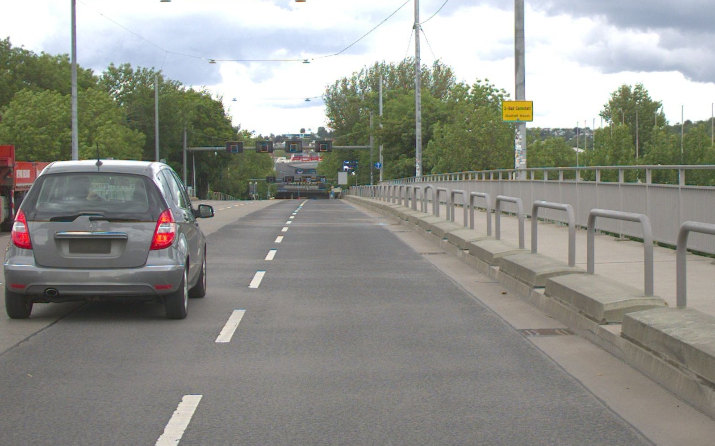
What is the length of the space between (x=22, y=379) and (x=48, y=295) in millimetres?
2722

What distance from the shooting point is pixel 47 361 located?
40.1 feet

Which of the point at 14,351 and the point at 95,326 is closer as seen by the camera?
the point at 14,351

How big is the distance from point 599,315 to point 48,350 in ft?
16.0

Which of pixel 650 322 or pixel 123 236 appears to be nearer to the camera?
pixel 650 322

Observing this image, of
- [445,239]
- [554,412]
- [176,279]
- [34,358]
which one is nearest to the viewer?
[554,412]

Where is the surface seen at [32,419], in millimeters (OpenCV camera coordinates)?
(-1990, 1197, 9396)

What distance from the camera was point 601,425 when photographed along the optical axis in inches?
370

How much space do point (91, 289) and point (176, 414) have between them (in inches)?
170

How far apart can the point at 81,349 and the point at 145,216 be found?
176cm

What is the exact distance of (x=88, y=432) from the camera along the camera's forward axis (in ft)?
29.5

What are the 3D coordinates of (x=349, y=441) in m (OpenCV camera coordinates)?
(-0.05, 1.24, 8.78)

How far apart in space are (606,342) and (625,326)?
230 mm

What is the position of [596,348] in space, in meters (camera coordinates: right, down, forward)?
(2.11, 1.09, 13.47)

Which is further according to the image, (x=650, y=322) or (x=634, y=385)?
(x=650, y=322)

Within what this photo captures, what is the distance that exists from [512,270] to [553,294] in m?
3.88

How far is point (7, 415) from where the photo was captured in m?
9.62

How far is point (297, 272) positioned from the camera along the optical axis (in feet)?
76.4

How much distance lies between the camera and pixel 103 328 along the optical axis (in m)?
14.7

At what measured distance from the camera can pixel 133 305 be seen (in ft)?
45.7

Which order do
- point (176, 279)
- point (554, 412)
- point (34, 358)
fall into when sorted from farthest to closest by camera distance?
point (176, 279) > point (34, 358) > point (554, 412)

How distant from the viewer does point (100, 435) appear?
8.92 metres

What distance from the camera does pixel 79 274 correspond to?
549 inches
